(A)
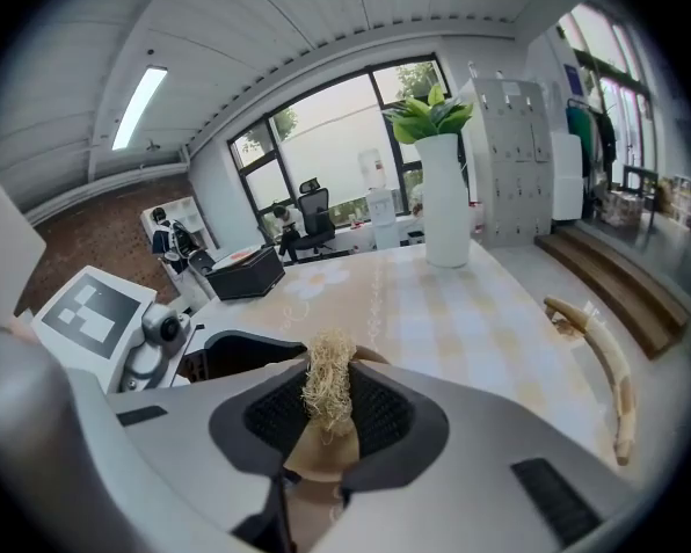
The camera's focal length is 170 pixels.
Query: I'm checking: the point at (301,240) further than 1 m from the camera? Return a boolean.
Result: true
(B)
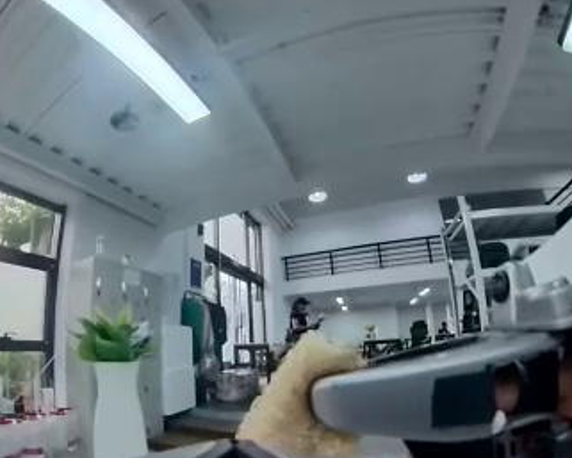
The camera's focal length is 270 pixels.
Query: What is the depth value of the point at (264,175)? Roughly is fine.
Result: Somewhere near 3.3 m.
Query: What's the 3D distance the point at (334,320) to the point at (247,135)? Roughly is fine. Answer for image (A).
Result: My estimate is 3.6 m.
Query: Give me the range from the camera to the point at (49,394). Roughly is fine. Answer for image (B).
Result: That's 1.5 m.
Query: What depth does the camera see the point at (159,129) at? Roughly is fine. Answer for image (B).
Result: 2.3 m or so.
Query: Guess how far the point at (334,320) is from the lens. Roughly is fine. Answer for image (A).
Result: The camera is 0.3 m from the point at (334,320).
